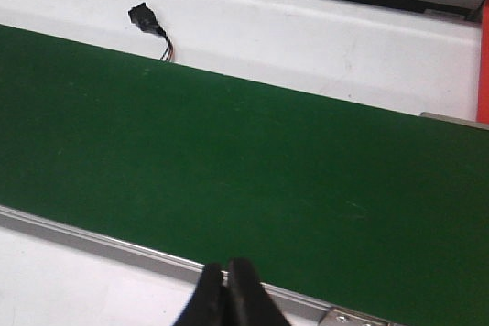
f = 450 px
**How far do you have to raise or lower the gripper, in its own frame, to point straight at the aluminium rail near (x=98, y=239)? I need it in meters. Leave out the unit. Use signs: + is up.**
-0.073

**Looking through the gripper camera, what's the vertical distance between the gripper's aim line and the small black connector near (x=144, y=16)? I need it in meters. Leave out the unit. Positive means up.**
0.060

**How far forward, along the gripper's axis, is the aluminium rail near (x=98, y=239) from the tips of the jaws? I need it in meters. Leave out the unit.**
0.164

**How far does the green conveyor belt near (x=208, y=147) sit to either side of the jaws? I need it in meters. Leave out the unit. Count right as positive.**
-0.012

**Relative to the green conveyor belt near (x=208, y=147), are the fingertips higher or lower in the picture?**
lower

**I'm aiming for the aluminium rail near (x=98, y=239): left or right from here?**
left

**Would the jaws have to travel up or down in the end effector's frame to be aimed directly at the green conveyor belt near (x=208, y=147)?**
down

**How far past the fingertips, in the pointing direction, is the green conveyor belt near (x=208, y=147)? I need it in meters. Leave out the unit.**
0.205

